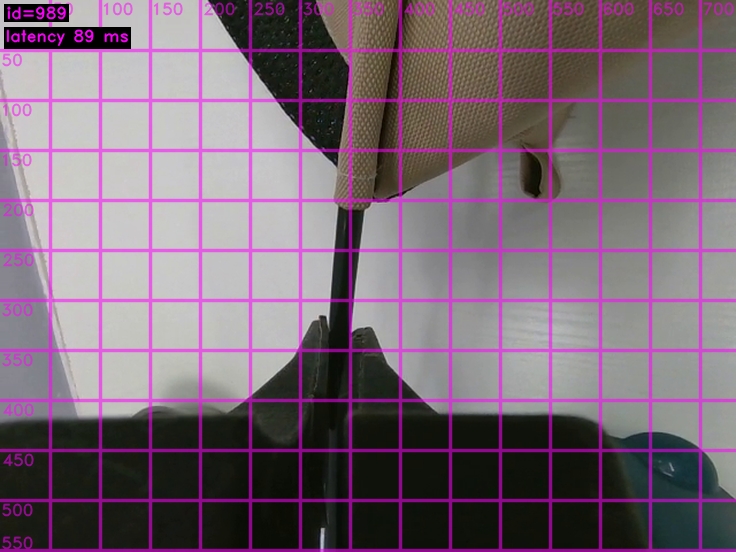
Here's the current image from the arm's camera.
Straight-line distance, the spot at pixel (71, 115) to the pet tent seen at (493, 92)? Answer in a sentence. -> That's roughly 13.4 in.
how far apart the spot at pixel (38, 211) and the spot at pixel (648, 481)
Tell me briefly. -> About 17.7 in apart.
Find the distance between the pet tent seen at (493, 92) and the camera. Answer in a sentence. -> It's 3.4 in away.
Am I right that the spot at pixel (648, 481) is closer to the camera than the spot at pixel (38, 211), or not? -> Yes
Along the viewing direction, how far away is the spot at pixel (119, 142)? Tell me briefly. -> Roughly 12.0 in from the viewpoint.
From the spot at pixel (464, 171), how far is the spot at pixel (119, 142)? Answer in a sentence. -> My estimate is 9.4 in.
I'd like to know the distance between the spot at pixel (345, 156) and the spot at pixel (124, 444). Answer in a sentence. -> My estimate is 2.9 in.
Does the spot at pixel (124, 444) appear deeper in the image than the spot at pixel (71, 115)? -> No
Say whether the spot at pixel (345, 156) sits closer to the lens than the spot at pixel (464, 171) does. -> Yes
